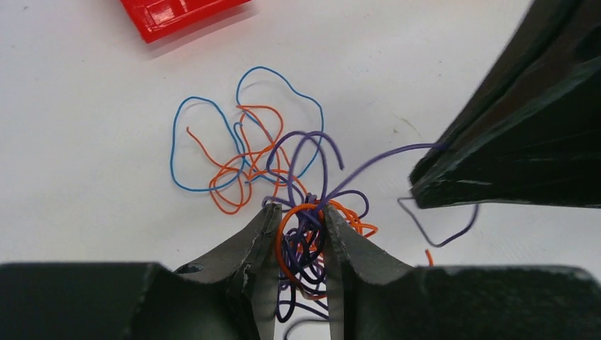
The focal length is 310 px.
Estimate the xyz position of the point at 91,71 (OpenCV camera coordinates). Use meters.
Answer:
(-0.198, -0.098, 0.292)

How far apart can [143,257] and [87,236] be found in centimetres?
4.9

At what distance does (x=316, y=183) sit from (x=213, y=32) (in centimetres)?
18.9

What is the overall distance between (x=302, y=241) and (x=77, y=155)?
24.5 cm

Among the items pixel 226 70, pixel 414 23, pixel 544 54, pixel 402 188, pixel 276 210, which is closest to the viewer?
pixel 544 54

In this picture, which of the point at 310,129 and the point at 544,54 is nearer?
the point at 544,54

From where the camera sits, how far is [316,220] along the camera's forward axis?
0.412 ft

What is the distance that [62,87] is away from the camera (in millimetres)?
286

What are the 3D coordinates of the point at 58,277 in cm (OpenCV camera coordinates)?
(-2.7, 1.2, 3.4)

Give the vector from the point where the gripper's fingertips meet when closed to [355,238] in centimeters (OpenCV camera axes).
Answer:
(1.9, 0.2, -5.1)

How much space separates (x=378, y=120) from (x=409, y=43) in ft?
0.333

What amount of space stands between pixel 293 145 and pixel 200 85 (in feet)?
0.353

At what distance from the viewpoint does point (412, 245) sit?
0.868 ft

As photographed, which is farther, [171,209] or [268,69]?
[268,69]

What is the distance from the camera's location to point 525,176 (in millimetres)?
116

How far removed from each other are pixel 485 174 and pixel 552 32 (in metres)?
0.053

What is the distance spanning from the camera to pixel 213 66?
30.3 cm

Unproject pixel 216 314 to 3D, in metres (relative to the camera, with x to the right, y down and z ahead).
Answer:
(-0.014, 0.025, 0.054)

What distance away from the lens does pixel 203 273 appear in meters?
0.068

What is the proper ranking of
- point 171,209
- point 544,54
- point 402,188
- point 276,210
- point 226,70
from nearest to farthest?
1. point 544,54
2. point 276,210
3. point 171,209
4. point 402,188
5. point 226,70

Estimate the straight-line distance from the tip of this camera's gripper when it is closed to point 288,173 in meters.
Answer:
0.128

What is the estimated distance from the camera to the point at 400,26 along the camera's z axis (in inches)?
13.12

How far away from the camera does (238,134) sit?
0.930ft

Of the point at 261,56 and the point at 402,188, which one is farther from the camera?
the point at 261,56

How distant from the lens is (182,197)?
263 millimetres

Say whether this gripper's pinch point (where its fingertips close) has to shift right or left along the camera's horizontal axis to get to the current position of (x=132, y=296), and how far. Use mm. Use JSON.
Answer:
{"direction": "left", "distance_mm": 16}

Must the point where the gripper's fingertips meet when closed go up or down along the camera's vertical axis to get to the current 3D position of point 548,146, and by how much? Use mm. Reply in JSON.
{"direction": "up", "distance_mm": 28}
